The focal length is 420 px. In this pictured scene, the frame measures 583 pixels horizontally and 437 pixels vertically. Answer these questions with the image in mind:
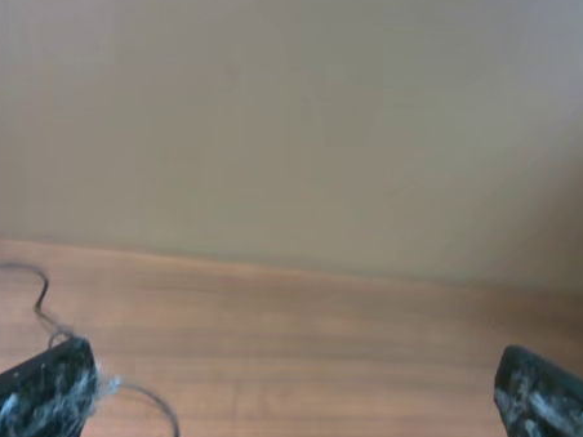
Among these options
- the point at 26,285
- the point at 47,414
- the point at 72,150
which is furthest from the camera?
the point at 72,150

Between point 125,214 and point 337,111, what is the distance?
38.6cm

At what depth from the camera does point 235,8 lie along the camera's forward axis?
23.10 inches

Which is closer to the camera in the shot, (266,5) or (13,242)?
(266,5)

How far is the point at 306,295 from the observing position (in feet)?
2.309

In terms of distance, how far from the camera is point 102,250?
69.5 centimetres

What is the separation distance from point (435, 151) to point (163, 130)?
45.7 centimetres

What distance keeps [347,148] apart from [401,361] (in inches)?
13.59

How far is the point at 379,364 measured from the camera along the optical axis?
1.927 feet

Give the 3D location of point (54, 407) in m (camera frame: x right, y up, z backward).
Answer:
(-0.046, -0.037, -0.082)

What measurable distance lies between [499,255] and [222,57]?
2.164 feet

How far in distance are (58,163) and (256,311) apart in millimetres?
378

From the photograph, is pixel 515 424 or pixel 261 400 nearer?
pixel 515 424

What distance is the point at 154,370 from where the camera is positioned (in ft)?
1.617

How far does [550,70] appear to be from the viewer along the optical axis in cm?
69.1

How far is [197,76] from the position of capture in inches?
24.37

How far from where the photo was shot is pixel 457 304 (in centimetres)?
77.9

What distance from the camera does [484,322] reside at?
743 mm

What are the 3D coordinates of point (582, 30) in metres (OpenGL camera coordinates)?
(0.480, 0.311, -0.669)

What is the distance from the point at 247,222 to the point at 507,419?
25.86 inches

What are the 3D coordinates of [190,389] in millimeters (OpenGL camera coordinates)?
(-115, -195, -479)

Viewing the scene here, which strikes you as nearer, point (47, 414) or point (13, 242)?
point (47, 414)

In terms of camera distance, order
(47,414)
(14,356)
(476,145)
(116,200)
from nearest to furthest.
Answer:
(47,414)
(14,356)
(116,200)
(476,145)
